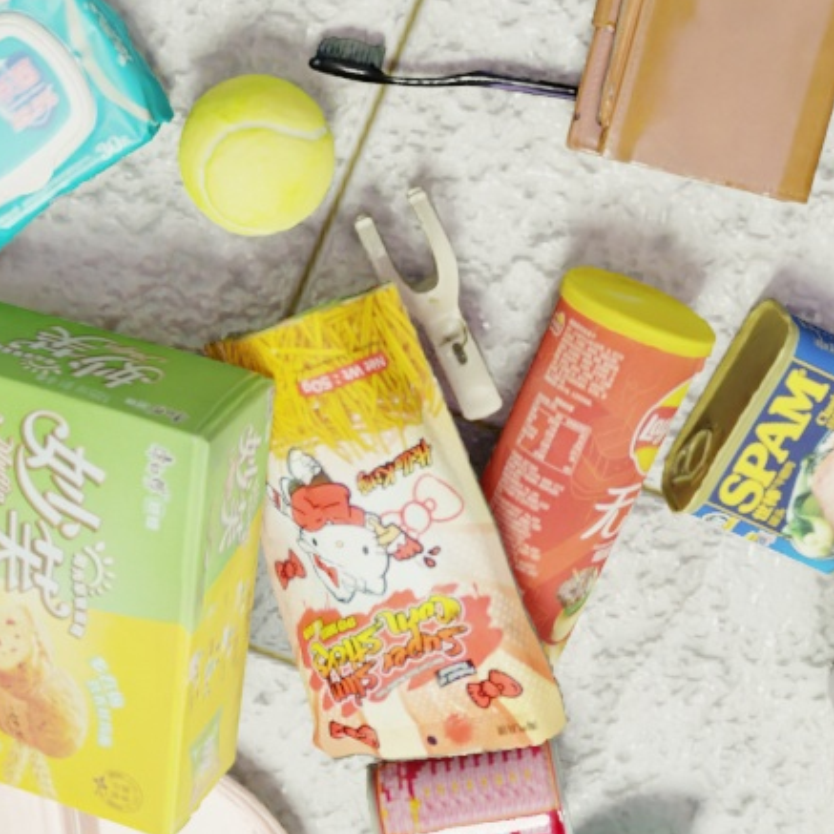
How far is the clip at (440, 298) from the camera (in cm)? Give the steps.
Edges: (370, 217), (467, 419)
True size across the line of sight ≈ 9.8 cm
Apparent size = √((467 − 370)² + (419 − 217)²) = 224 px
Focal length ≈ 1750 px
Depth = focal length × true size ÷ apparent size = 1750 × 9.8 ÷ 224 = 76.6 cm
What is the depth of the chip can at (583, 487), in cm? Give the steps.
Edges: (690, 307), (534, 628)
True size across the line of sight ≈ 16.1 cm
Apparent size = √((690 − 534)² + (628 − 307)²) = 357 px
Depth = focal length × true size ÷ apparent size = 1750 × 16.1 ÷ 357 = 78.9 cm
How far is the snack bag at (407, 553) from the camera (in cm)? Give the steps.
Edges: (301, 314), (450, 755)
True size across the line of sight ≈ 20.4 cm
Apparent size = √((450 − 301)² + (755 − 314)²) = 465 px
Depth = focal length × true size ÷ apparent size = 1750 × 20.4 ÷ 465 = 76.8 cm
